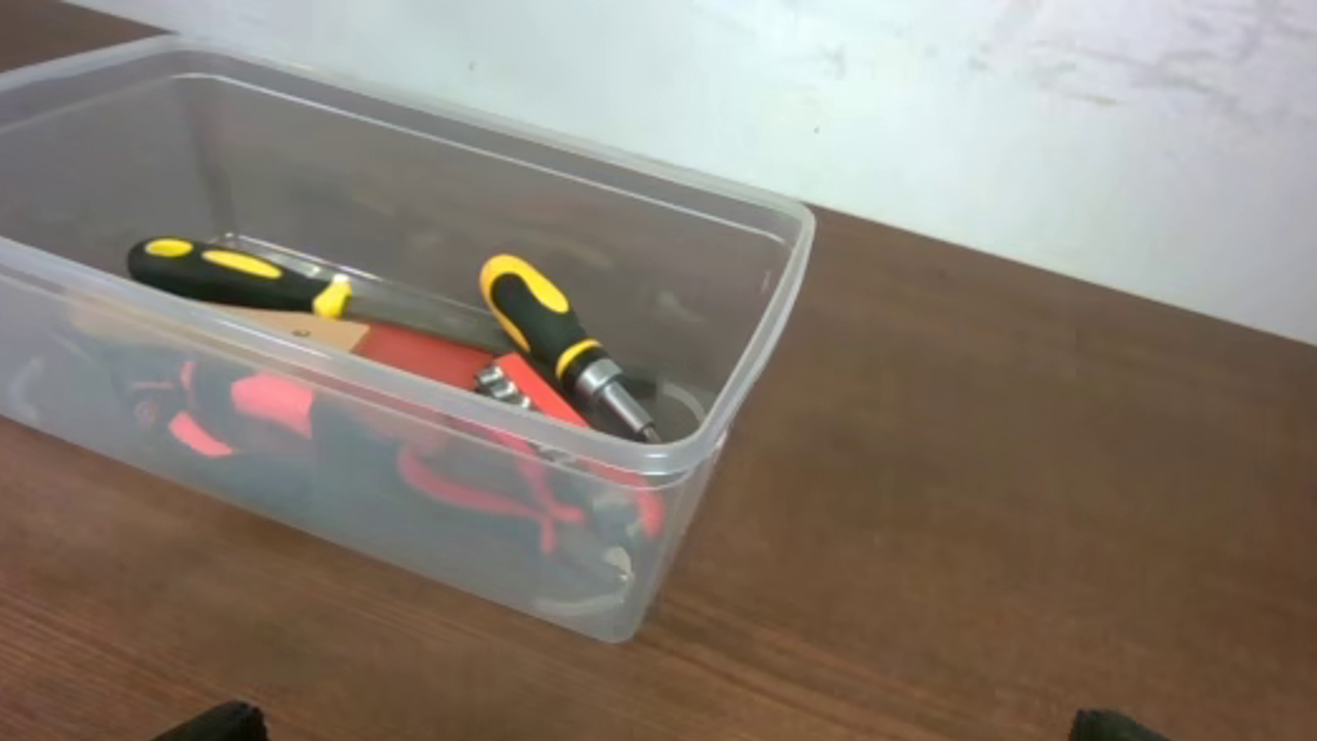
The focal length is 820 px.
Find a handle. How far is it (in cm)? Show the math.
Location: (202, 272)
Opposite edges: (128, 255), (344, 303)
Size in pixels = √((344 - 128)² + (303 - 255)²) = 221 px
Physical size ≈ 9.9 cm
Distance = focal length · physical size / size in pixels = 820 · 9.9 / 221 = 36.7 cm
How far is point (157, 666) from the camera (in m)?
0.250
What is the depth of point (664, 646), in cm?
28.4
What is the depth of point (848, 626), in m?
0.303
